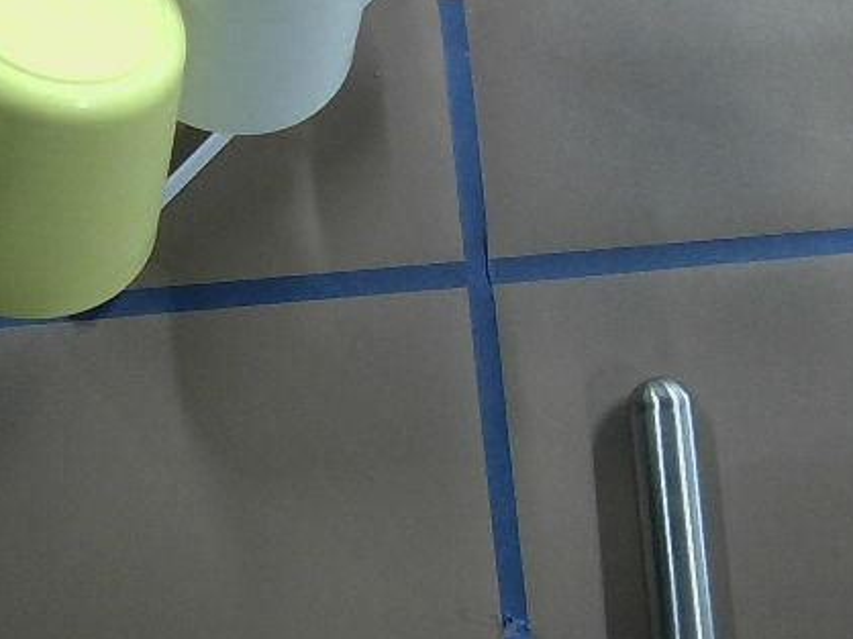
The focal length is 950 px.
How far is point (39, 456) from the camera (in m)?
0.342
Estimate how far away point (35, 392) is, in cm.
34.3
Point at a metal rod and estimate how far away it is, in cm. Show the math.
Position in the image: (684, 633)
Opposite edges: (661, 631), (714, 625)
Span in pixels = √((714 − 661)² + (631 − 625)²) = 53 px
Actual span ≈ 1.9 cm
Distance = focal length × actual span / span in pixels = 950 × 1.9 / 53 = 34.1 cm
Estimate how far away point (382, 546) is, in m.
0.350
